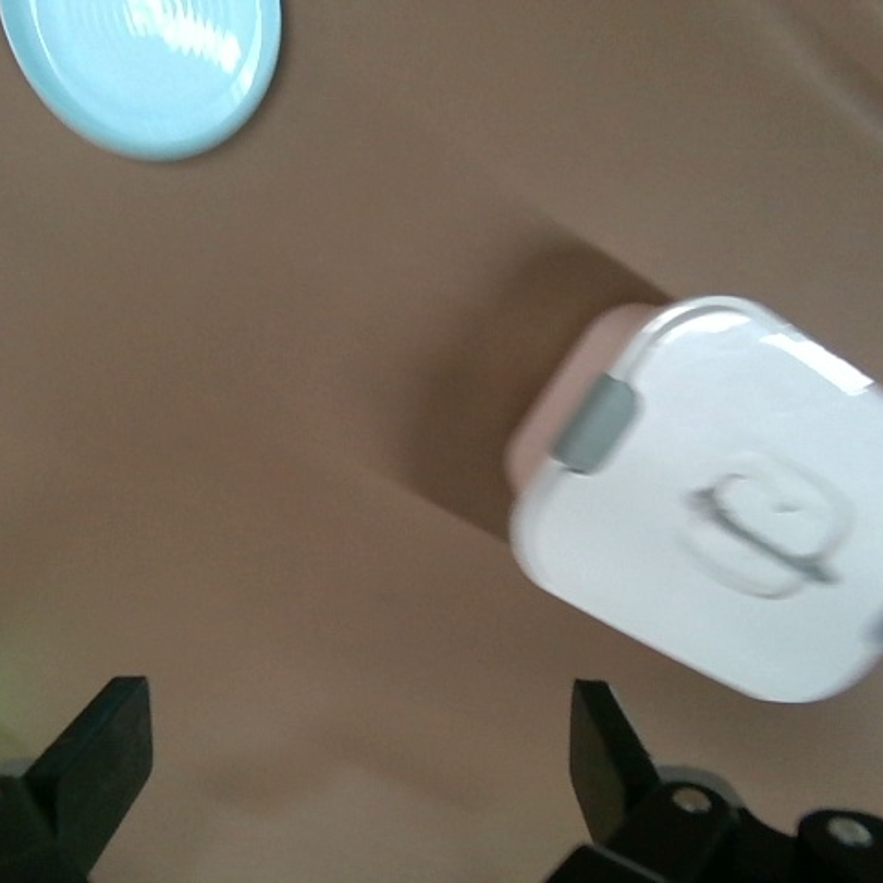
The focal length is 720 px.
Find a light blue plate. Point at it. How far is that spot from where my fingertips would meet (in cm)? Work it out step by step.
Where the fingertips would meet: pixel (360, 719), depth ≈ 16.4 cm
Light blue plate: pixel (155, 78), depth ≈ 50.3 cm
Ahead = object depth − fingertip depth = 50.3 − 16.4 = 33.9 cm
Right of the fingertips ≈ -16.7 cm
Down from the fingertips ≈ -32.7 cm
Distance = √(ahead² + right² + down²) = √(33.9² + (-16.7)² + (-32.7)²) = 50.0 cm
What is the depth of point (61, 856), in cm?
8.5
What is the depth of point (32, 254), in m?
0.540
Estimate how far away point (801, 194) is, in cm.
58.1
